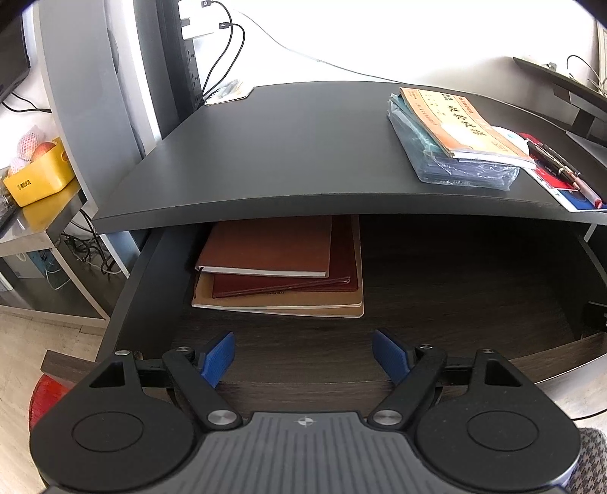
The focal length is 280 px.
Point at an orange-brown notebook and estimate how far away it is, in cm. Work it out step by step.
Location: (294, 247)
Edge pixels: (204, 244), (329, 246)
Span in the image = √((329 − 204)² + (246 − 244)²) = 125 px
Physical span ≈ 14.2 cm
Depth = focal length × physical span / span in the image = 280 × 14.2 / 125 = 31.8 cm
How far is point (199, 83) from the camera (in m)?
0.45
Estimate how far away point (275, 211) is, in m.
0.20
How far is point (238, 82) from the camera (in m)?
0.47
